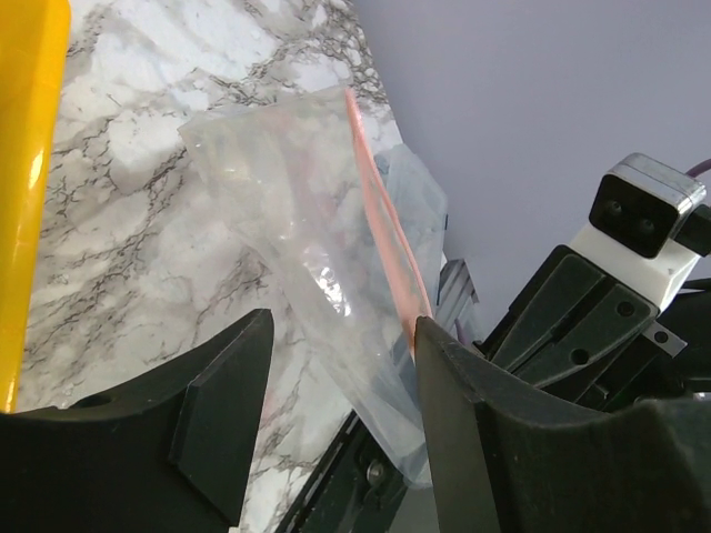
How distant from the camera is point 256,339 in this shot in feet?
0.42

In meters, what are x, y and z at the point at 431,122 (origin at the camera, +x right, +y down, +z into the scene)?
(0.109, -0.222, 0.645)

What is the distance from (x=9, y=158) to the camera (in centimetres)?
21.3

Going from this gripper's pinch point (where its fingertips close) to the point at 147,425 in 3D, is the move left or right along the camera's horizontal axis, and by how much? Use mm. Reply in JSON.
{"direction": "left", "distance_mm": 25}

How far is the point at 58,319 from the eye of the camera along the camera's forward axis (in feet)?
0.88

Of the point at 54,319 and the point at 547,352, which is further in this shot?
the point at 54,319

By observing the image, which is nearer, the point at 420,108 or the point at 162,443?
the point at 162,443

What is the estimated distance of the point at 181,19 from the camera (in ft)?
1.19

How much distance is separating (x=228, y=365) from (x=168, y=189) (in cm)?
27.5

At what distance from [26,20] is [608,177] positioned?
12.30 inches

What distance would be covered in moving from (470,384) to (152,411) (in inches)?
2.25

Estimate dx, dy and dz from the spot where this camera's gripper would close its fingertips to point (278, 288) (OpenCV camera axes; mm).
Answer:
(-71, -3, 270)

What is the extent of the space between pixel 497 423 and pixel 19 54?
0.29 metres

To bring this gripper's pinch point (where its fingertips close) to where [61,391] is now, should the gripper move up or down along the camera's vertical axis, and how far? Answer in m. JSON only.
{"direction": "down", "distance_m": 0.055}

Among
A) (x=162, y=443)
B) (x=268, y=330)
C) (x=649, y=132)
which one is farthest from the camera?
(x=649, y=132)

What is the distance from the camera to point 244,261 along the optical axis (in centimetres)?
38.9

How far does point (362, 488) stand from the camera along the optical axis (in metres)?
0.48

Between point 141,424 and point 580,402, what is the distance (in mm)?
227

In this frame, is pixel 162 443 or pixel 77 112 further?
pixel 77 112

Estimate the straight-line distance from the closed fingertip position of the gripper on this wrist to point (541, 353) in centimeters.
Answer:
12.7

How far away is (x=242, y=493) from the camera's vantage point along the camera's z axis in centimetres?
11.8

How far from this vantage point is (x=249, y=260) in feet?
1.29

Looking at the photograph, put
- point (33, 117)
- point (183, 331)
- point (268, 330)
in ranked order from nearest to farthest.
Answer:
point (268, 330), point (33, 117), point (183, 331)

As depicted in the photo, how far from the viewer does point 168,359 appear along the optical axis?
1.056 ft

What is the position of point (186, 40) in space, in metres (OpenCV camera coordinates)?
(-0.145, -0.195, 0.363)

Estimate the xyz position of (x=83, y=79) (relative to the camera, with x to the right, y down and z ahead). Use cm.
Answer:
(-18.8, -13.2, 29.4)

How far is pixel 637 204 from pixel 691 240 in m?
0.03
